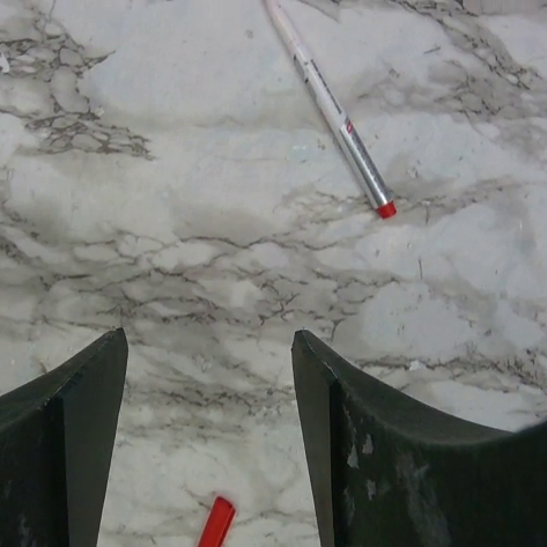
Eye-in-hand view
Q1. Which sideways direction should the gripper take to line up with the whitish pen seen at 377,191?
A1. right

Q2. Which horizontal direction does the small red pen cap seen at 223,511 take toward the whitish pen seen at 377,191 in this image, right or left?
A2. right

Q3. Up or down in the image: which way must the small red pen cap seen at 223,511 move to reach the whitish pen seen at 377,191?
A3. up

